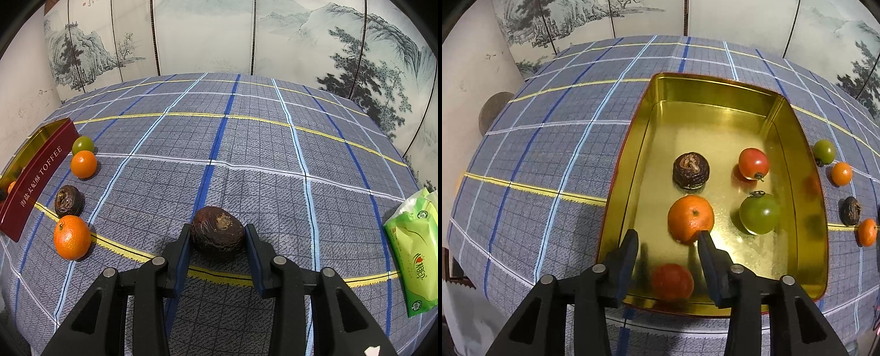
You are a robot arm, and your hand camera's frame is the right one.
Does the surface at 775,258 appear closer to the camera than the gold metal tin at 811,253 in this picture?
nope

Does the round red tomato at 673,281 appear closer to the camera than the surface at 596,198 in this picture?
yep

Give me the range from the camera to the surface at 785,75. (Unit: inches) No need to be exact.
12 inches, roughly.

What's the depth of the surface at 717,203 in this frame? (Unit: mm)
Approximately 163 millimeters.

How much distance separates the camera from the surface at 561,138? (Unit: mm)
It's about 216 millimeters away.

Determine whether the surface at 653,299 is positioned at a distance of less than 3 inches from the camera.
nope

